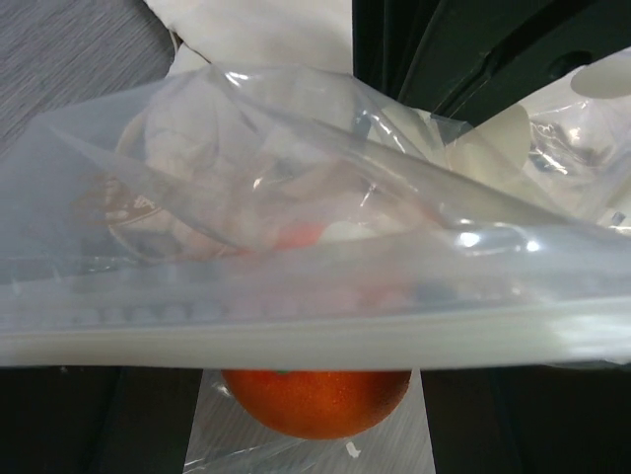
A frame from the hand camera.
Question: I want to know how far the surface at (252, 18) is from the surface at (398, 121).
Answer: The distance is about 13.1 centimetres.

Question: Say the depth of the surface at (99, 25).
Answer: 21.7 centimetres or so.

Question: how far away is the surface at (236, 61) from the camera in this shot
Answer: Somewhere near 18.5 centimetres.

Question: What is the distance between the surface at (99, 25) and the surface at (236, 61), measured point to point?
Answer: That's roughly 9.8 centimetres.

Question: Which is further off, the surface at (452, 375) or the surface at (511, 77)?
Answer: The more distant is the surface at (511, 77).

